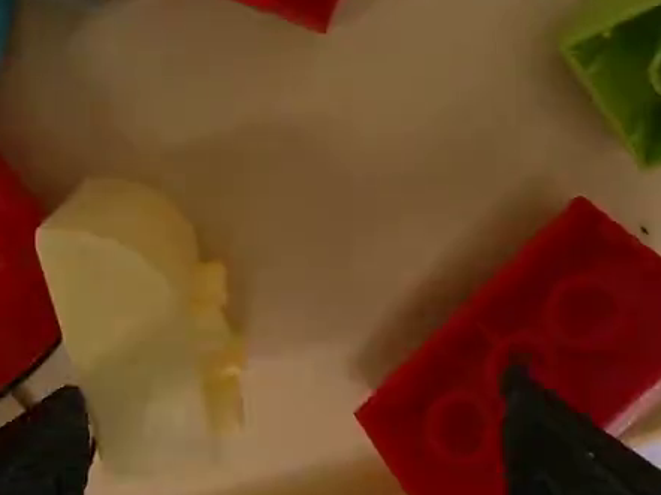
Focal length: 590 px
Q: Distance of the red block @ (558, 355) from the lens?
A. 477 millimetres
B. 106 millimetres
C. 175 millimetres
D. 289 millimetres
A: B
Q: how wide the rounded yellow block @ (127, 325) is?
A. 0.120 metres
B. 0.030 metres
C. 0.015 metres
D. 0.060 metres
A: B
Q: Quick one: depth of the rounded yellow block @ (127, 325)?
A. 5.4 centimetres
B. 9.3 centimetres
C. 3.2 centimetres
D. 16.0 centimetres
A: B
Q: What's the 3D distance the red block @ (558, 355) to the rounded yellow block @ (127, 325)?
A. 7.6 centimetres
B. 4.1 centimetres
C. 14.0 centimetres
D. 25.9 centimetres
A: A
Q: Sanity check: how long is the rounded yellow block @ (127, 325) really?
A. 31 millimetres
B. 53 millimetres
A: B
